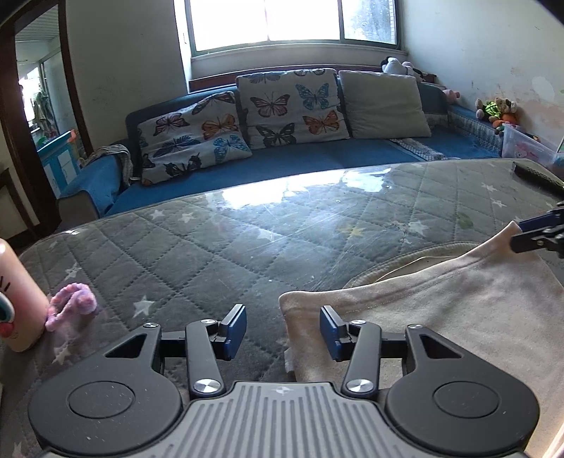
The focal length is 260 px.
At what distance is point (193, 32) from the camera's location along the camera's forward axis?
158.3 centimetres

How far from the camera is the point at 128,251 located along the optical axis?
0.855 feet

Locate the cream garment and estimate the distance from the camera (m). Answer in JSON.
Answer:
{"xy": [440, 299], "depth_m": 0.181}

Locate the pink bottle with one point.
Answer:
[15,299]

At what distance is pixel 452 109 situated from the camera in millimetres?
1491

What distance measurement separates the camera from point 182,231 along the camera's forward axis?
280 mm

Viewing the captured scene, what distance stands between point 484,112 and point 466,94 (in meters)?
0.36

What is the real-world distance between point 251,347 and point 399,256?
0.499ft

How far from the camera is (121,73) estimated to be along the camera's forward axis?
1150 millimetres

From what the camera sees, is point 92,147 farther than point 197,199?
Yes

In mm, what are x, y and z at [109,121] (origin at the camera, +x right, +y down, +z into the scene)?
(-1173, -845, 1306)

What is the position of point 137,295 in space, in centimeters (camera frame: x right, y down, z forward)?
(-13.5, 4.4, 21.0)

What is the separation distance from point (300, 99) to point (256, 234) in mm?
1365

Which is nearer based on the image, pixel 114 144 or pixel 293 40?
pixel 114 144

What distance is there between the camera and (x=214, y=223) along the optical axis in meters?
0.29

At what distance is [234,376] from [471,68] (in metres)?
2.38

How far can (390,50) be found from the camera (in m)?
1.90

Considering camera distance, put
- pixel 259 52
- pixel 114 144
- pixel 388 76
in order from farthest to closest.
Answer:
pixel 259 52, pixel 388 76, pixel 114 144

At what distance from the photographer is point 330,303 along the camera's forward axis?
178 millimetres
